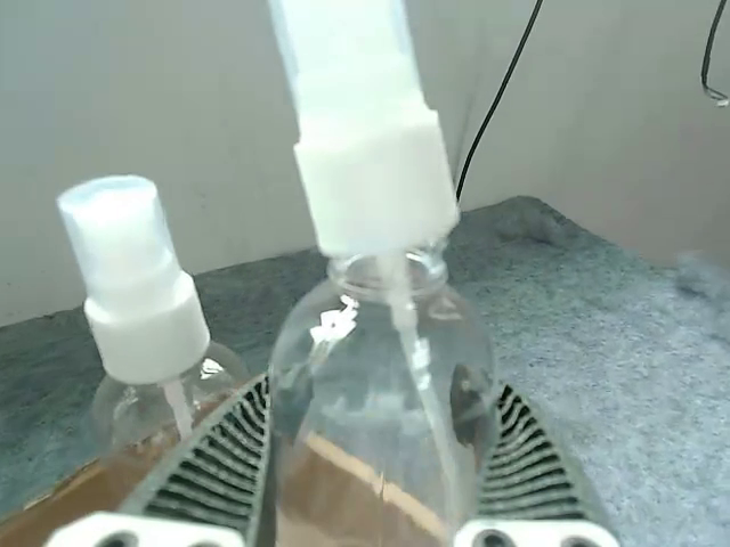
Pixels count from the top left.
The camera sees the point at [92, 324] at a depth of 10.8 cm.
The distance of the point at [92, 324] from the point at [107, 487] is about 9.4 cm.
The depth of the point at [551, 236] exceeds that of the point at [10, 88] by 14.3 cm.
From where the picture was taken, the point at [107, 487] is about 17.2 cm away.
In terms of distance to the camera, between the point at [585, 464] and the point at [501, 411] the larger belongs to the point at [585, 464].
The point at [155, 287] appears at a camera distance of 10.5 cm.
